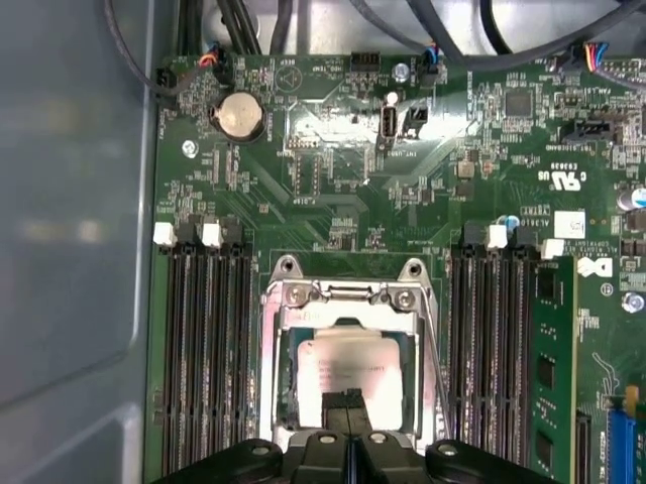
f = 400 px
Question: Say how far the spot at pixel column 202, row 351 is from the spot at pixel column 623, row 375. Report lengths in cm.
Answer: around 18.1 cm

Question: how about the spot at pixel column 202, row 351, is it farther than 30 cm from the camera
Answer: nope

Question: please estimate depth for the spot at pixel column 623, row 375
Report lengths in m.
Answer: around 0.168 m

